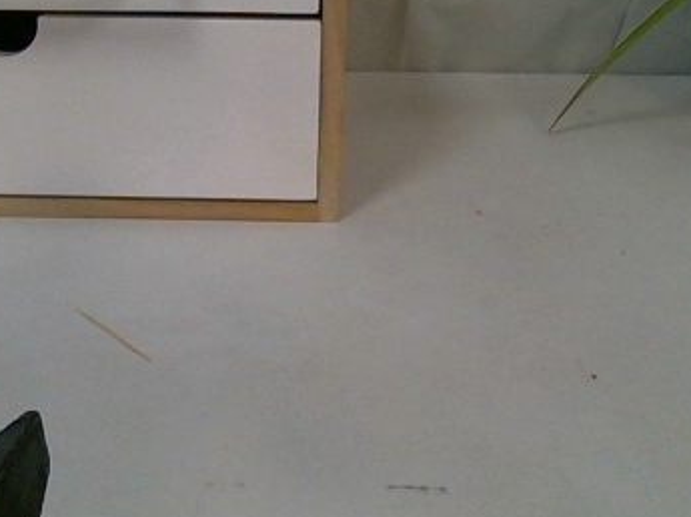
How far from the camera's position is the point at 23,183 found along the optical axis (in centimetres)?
42.9

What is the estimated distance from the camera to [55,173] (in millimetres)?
426

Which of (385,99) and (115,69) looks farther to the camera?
(385,99)

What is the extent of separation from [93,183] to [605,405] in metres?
0.282

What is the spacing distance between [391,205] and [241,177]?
0.095m

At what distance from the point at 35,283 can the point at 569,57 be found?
486 millimetres

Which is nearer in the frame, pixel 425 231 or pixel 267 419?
pixel 267 419

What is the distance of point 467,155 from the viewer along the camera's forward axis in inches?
21.25

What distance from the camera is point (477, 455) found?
30.5 cm

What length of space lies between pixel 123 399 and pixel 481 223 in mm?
232

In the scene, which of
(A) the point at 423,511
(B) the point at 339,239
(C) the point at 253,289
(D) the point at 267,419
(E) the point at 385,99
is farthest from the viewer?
(E) the point at 385,99

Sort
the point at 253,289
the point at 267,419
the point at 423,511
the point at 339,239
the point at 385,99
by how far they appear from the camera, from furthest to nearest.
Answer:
the point at 385,99
the point at 339,239
the point at 253,289
the point at 267,419
the point at 423,511

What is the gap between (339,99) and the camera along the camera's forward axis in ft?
1.341

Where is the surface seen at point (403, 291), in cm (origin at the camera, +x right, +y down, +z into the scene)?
(2.8, 1.6, 39.8)

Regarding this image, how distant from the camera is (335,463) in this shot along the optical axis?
29.8cm

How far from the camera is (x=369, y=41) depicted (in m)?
0.668

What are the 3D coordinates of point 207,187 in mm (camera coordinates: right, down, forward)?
(-76, -39, 435)

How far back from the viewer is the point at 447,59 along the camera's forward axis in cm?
68.0

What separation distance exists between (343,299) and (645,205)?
0.213 metres

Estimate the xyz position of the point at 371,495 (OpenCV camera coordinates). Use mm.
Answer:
(9, 85, 286)

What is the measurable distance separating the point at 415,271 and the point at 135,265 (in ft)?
0.474

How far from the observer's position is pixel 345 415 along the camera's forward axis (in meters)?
0.321

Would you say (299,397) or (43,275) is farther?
(43,275)
